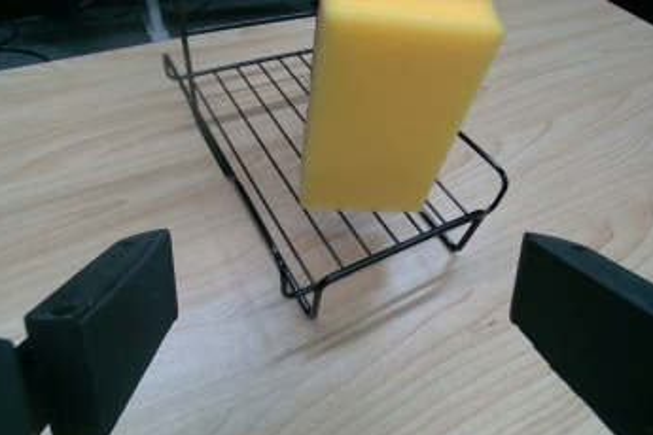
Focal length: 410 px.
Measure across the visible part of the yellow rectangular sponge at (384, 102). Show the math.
True size ≈ 6.8 cm
Opposite edges: (311, 97), (468, 109)
Size in pixels = √((468 - 311)² + (109 - 97)²) = 157 px
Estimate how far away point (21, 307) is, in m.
0.219
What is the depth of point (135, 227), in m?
0.255
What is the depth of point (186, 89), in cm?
33.1
